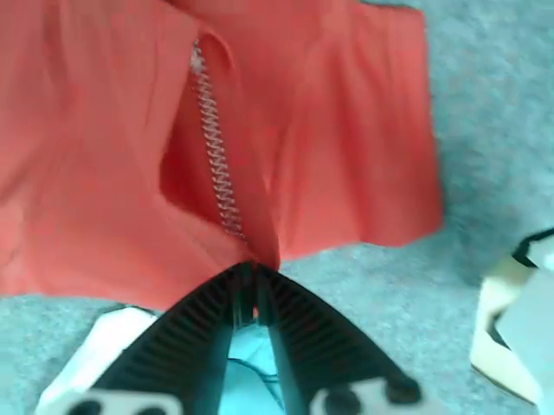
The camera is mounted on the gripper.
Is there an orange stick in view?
no
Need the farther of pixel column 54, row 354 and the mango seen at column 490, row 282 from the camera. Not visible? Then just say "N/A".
N/A
